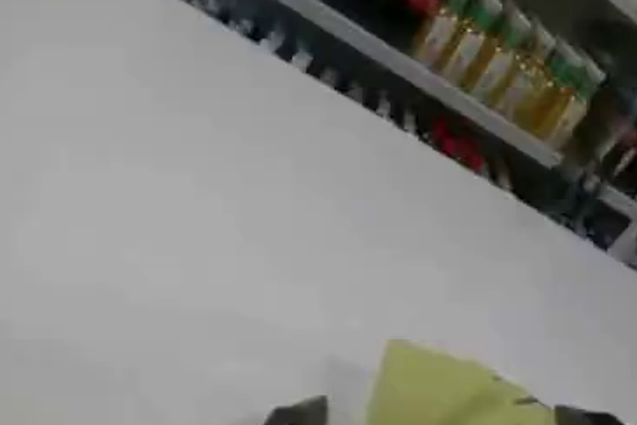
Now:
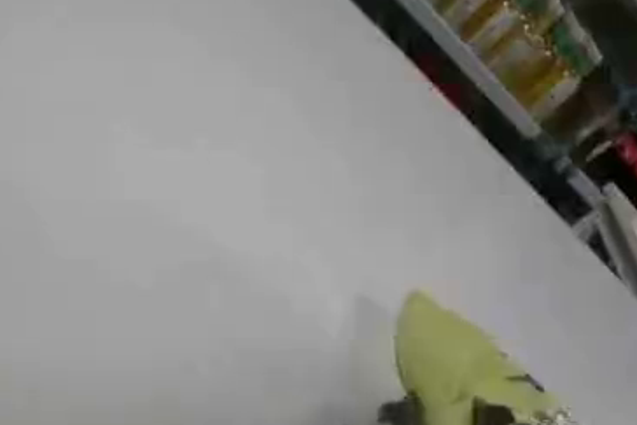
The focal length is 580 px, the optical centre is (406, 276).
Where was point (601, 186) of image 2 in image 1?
[634, 196]
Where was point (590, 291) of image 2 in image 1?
out of view
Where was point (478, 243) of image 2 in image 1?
[511, 296]
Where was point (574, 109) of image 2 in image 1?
[590, 128]
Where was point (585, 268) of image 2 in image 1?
[629, 289]
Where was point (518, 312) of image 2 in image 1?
[564, 353]
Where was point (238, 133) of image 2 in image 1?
[265, 257]
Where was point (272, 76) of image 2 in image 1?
[286, 193]
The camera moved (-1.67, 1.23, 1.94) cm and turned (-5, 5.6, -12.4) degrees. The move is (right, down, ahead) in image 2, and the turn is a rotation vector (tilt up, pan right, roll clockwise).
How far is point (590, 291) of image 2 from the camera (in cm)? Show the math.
Same point in image 1: out of view, so can't triangulate
Estimated depth ≈ 57.0 cm
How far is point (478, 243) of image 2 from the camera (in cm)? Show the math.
Same point in image 1: (511, 296)
Lens distortion: small
Without the rotation = (511, 296) rotated by (5, -5.6, 12.4) degrees = (452, 262)
Shift in x = 452 − 478 = -26 px
Pixels from centre = 452 − 406 = 46 px
Depth = (focal length × move right − pixels from centre × move ahead) / shift = (580 × (-1.67) − 46 × 1.94) / (-26) = (-968.6 − 89.24) / (-26) = -1057.84 / (-26) = 40.7 cm
